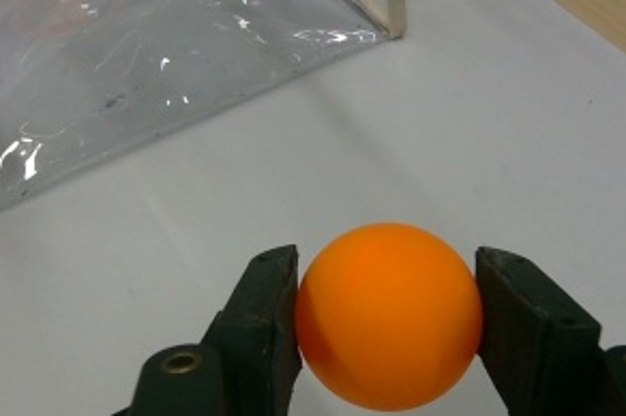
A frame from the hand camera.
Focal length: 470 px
Find the true width of the orange ball @ [389, 316].
[a] 3 cm
[b] 13 cm
[c] 7 cm
Answer: [a] 3 cm
How far away from the viewer does the orange ball @ [389, 316] sit?
[a] 4 cm
[b] 1 cm
[c] 2 cm
[d] 8 cm
Answer: [d] 8 cm
